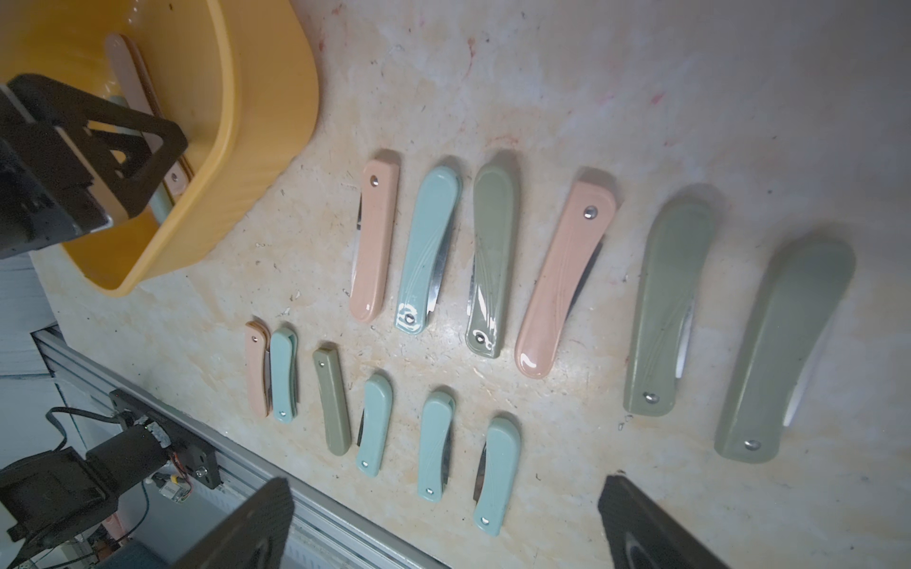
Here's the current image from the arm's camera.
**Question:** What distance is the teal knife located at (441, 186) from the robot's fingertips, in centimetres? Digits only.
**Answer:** 13.0

